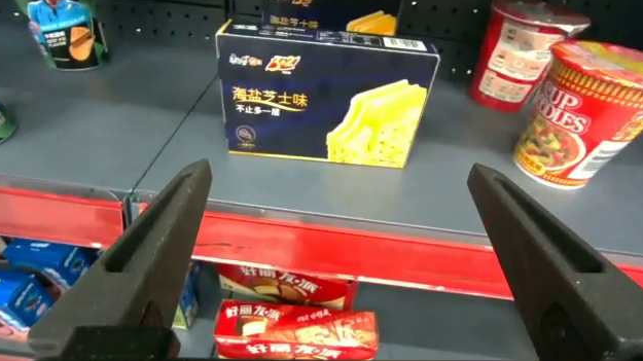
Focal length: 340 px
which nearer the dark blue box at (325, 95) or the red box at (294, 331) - the dark blue box
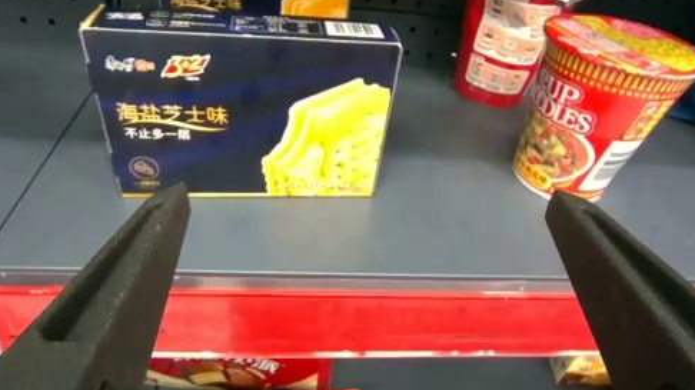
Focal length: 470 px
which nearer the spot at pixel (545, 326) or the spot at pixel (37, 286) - the spot at pixel (37, 286)
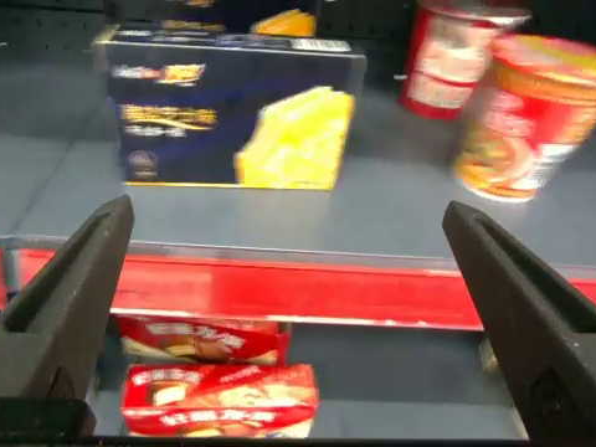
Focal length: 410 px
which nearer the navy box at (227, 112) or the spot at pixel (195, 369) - the navy box at (227, 112)
